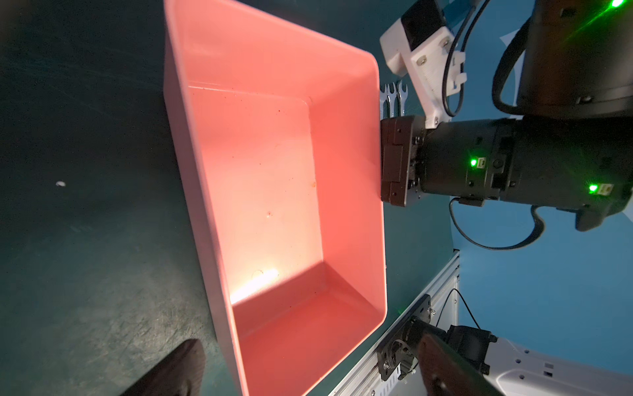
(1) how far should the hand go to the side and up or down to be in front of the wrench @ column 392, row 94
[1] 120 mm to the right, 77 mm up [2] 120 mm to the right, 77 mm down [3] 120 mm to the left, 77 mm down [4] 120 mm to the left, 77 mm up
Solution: [1] 120 mm to the right, 77 mm up
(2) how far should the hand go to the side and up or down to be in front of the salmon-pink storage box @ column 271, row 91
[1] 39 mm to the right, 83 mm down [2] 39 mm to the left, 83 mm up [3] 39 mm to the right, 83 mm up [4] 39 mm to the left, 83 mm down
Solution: [2] 39 mm to the left, 83 mm up
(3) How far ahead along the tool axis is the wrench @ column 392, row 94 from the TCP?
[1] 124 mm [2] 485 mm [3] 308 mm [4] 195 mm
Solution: [3] 308 mm
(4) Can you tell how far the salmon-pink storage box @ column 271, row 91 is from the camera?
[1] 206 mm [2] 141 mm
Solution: [1] 206 mm
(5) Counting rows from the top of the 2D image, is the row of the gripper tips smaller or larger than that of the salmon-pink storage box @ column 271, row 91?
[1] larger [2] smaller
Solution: [1] larger
